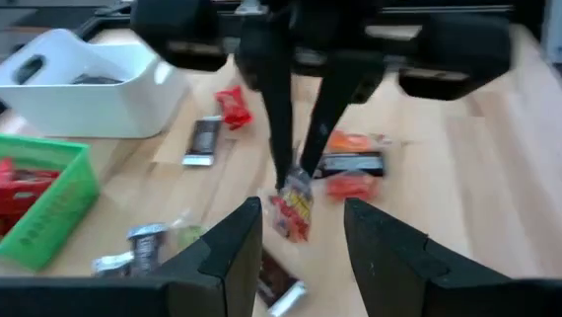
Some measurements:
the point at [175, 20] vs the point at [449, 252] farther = The point at [175, 20]
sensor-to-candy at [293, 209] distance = 15.1 centimetres
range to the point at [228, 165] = 33.4 centimetres
